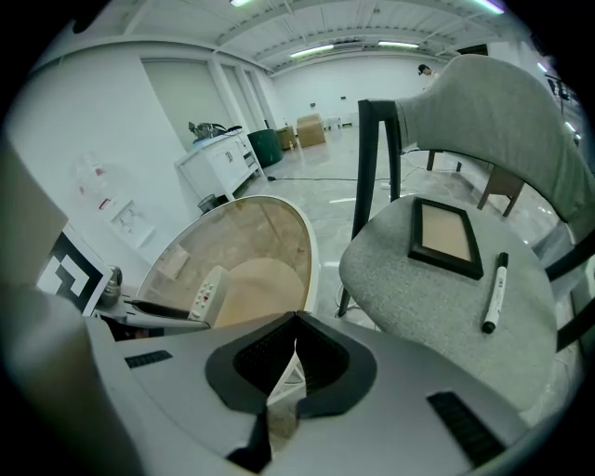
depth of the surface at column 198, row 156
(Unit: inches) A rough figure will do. About 45in.
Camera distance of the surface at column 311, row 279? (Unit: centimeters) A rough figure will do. About 18cm.
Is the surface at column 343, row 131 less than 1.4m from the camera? No.
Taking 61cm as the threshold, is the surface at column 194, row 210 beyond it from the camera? Yes.
